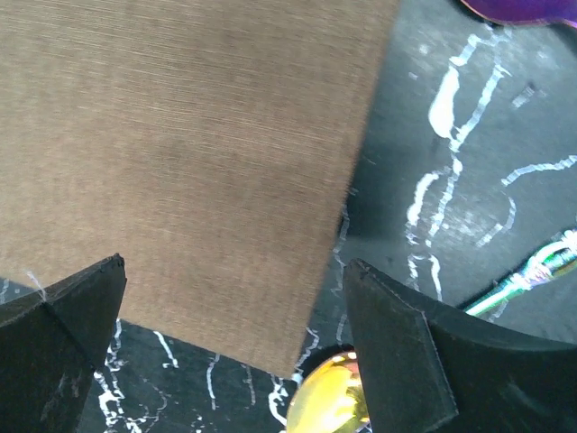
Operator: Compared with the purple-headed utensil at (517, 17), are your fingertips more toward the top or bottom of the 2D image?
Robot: bottom
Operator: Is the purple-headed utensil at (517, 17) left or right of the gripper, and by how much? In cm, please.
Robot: 10.4 centimeters to the right
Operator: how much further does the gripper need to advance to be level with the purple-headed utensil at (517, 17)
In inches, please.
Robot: ~2.4 inches
